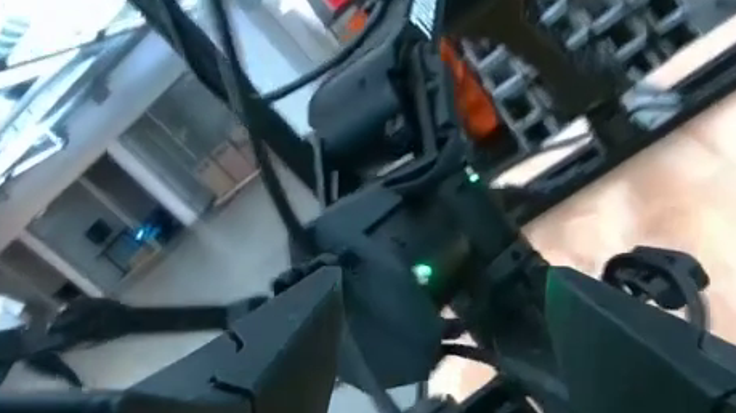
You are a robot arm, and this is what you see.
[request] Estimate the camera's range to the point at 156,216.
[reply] I'd say 5.4 m.
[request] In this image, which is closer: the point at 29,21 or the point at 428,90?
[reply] the point at 428,90
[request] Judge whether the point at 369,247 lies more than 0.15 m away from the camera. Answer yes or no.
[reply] Yes
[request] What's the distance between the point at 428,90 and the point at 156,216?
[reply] Estimated: 5.6 m.
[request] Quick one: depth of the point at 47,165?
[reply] 5.0 m from the camera.
